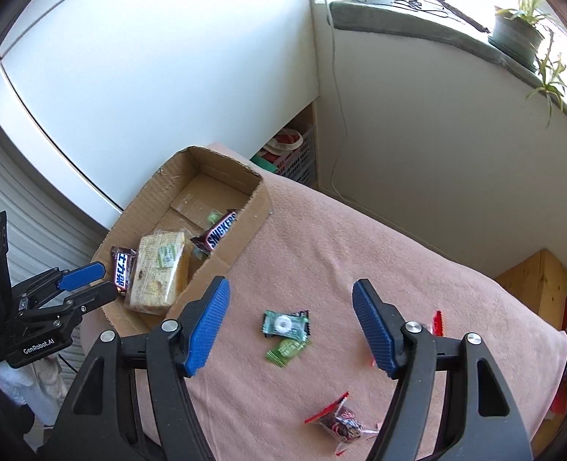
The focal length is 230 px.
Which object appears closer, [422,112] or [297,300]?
[297,300]

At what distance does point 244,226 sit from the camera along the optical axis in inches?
9.82

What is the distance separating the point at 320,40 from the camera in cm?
43.9

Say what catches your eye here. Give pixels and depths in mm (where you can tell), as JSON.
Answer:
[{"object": "green-wrapped ring candy", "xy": [286, 324]}, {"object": "pink cloth", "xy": [361, 256], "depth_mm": 254}, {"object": "open brown cardboard box", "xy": [256, 216], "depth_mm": 268}]

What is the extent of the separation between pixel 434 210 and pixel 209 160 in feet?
2.31

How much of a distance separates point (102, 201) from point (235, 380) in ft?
1.03

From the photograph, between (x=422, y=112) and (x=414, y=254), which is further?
(x=422, y=112)

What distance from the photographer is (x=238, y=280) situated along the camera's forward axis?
266 mm

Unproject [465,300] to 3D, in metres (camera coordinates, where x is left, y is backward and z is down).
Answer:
(-0.220, -0.200, 0.088)

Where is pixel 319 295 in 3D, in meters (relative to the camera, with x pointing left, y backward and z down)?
(-0.040, -0.242, 0.072)

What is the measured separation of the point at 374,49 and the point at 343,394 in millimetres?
643

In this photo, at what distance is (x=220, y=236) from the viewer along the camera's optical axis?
0.26 meters

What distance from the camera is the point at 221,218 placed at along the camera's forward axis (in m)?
0.28

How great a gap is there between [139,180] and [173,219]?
3.84 inches

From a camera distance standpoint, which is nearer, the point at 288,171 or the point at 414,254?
the point at 414,254

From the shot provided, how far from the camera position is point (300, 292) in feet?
0.81

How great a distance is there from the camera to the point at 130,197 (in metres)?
0.32

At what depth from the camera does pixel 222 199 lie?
0.32m
